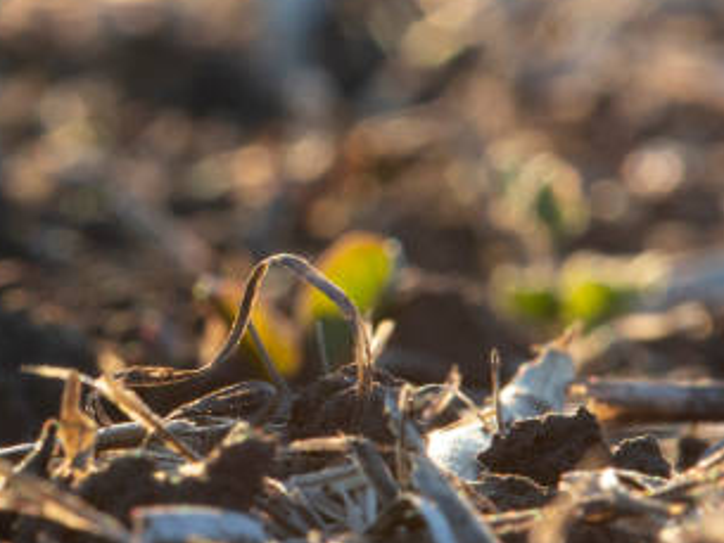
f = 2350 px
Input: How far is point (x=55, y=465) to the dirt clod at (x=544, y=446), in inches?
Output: 2.1 in
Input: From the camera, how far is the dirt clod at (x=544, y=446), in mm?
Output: 254 mm
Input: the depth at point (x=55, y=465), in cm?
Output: 24.6 cm
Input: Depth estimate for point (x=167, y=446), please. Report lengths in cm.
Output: 24.5 cm
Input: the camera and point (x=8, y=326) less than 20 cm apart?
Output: nope
